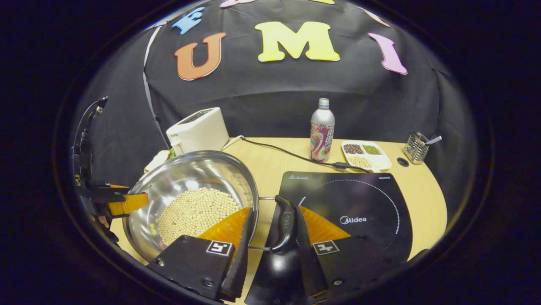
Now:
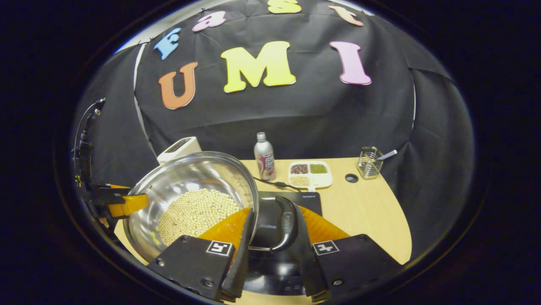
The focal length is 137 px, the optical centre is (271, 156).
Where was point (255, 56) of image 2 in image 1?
[295, 31]
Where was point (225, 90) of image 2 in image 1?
[260, 58]
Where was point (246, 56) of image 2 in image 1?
[285, 30]
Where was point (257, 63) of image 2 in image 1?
[297, 37]
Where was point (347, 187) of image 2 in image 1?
[402, 171]
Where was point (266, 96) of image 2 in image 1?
[307, 69]
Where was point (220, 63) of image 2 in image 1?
[254, 33]
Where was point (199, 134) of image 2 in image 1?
[222, 106]
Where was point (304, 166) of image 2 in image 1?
[356, 146]
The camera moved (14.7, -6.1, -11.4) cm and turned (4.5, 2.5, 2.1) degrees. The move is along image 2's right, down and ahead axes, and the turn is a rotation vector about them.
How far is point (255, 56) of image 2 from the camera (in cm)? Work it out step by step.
Match in image 1: (295, 31)
Lens distortion: too large to triangulate
Depth by eye ~ 49.9 cm
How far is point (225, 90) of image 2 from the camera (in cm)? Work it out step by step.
Match in image 1: (260, 58)
Lens distortion: too large to triangulate
Depth by eye ~ 59.9 cm
